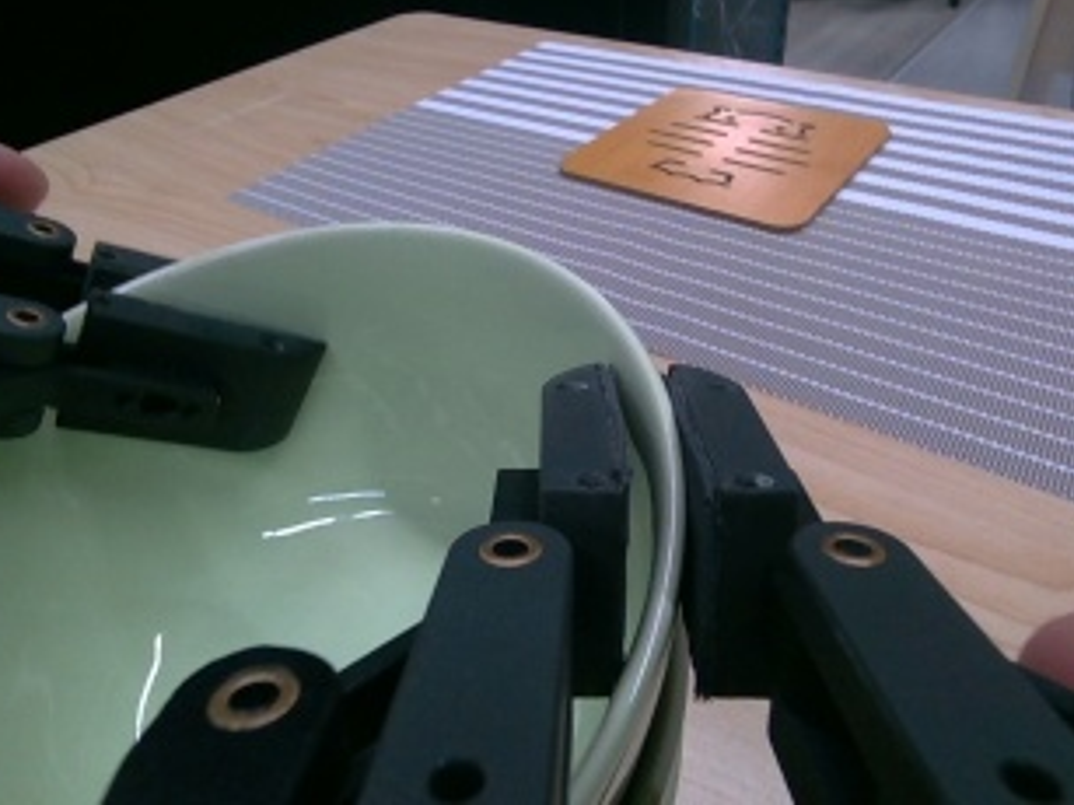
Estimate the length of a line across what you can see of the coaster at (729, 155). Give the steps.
Actual size ~ 13.8 cm
Opposite edges: (604, 136), (852, 178)
Size in pixels = sqrt((852 - 604)**2 + (178 - 136)**2) = 252 px
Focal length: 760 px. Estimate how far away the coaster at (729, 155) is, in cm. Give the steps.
Depth = focal length * actual size / size in pixels = 760 * 13.8 / 252 = 41.6 cm
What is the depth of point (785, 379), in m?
0.27
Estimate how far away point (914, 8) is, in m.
2.77
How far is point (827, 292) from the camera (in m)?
0.31
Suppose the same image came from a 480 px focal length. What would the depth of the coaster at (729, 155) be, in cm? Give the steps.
Depth = focal length * actual size / size in pixels = 480 * 13.8 / 252 = 26.3 cm
